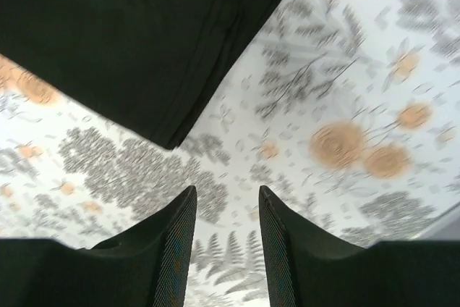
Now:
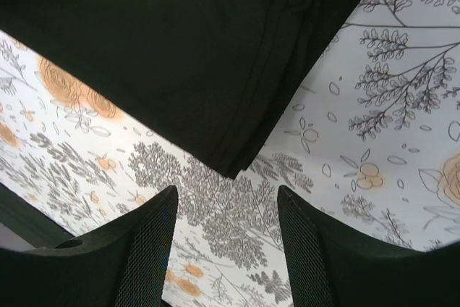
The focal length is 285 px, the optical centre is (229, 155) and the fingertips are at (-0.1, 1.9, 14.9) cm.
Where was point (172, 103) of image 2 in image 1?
[114, 90]
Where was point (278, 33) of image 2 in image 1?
[208, 41]
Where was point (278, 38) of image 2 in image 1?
[208, 44]
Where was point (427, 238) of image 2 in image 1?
[304, 192]
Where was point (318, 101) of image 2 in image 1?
[234, 93]
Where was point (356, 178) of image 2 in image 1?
[259, 151]
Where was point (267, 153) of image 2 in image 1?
[194, 134]
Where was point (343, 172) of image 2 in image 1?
[251, 147]
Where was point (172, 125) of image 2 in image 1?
[116, 109]
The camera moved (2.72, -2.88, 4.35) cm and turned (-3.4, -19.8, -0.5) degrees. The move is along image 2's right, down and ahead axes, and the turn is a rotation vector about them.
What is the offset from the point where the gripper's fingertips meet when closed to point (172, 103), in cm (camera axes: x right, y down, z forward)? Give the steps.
In image 1: (114, 90)
Lens distortion: small
Without the rotation = (114, 90) rotated by (3.4, 19.8, 0.5) degrees = (218, 77)
Parallax in x = 218 − 172 = 46 px
Pixels from centre = 218 − 229 = -11 px
Depth = (focal length × move right − pixels from centre × move ahead) ÷ parallax = (285 × 2.72 − (-11) × 4.35) ÷ 46 = (775.2 − (-47.85)) ÷ 46 = 823.05 ÷ 46 = 17.9 cm
Right of the camera = (x − centre x) × depth ÷ focal length = (172 − 229) × 17.9 ÷ 285 = -3.6 cm
Down from the camera = (y − centre y) × depth ÷ focal length = (103 − 155) × 17.9 ÷ 285 = -3.3 cm
From the fingertips = (right, down, depth) − fingertips = (-3.6, -3.3, 17.9) − (-0.1, 1.9, 14.9) = (-3.5, -5.2, 3.0) cm
Between the fingers? no
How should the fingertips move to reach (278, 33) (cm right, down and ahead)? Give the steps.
In image 1: (208, 41)
Lens distortion: small
Without the rotation = (208, 41) rotated by (3.4, 19.8, 0.5) degrees = (310, 16)
Parallax in x = 310 − 278 = 32 px
Pixels from centre = 310 − 229 = 81 px
Depth = (focal length × move right − pixels from centre × move ahead) ÷ parallax = (285 × 2.72 − 81 × 4.35) ÷ 32 = (775.2 − 352.35) ÷ 32 = 422.85 ÷ 32 = 13.2 cm
Right of the camera = (x − centre x) × depth ÷ focal length = (278 − 229) × 13.2 ÷ 285 = 2.3 cm
Down from the camera = (y − centre y) × depth ÷ focal length = (33 − 155) × 13.2 ÷ 285 = -5.7 cm
From the fingertips = (right, down, depth) − fingertips = (2.3, -5.7, 13.2) − (-0.1, 1.9, 14.9) = (2.4, -7.6, -1.7) cm
Between the fingers? no
